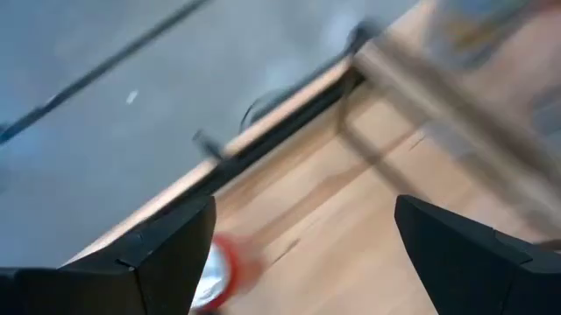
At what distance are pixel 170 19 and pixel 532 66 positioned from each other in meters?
1.806

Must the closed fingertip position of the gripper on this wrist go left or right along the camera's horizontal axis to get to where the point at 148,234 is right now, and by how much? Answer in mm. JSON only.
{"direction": "left", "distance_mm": 44}

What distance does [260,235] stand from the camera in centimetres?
34.8

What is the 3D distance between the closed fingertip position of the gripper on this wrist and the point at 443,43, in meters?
0.176

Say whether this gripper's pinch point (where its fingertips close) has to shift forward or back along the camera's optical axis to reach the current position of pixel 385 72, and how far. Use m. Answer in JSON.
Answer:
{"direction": "forward", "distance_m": 0.116}

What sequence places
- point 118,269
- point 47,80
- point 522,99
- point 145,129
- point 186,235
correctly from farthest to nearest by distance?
point 47,80 → point 145,129 → point 522,99 → point 186,235 → point 118,269

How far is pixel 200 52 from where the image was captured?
1.529 meters

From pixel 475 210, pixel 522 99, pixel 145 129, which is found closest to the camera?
pixel 522 99

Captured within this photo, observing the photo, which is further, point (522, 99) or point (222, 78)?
point (222, 78)

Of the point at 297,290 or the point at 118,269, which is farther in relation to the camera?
the point at 297,290

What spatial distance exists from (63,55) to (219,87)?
102.0 centimetres

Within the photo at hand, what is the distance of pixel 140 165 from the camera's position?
53.94 inches

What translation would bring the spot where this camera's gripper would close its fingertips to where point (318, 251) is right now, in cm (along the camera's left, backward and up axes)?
(-3.3, -22.4, -8.9)

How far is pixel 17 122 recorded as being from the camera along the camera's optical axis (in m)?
1.555

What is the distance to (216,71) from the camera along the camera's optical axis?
1.479 m

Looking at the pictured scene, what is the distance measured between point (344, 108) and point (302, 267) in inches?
8.26

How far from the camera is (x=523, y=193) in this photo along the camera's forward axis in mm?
185

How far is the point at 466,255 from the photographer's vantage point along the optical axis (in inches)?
2.82

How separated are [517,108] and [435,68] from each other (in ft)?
0.207

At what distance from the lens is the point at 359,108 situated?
0.381 m

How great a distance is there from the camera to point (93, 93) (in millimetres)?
1543

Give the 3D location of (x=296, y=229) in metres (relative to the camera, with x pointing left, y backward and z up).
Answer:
(-0.017, -0.345, -0.084)

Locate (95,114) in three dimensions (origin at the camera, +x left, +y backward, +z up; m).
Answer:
(0.991, -1.497, 0.245)

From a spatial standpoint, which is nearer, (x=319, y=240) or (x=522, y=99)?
(x=522, y=99)

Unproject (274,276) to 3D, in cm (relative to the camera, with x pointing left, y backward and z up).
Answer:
(0.9, -33.2, -13.7)

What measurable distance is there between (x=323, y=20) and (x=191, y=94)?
790 mm

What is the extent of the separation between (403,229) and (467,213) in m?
0.281
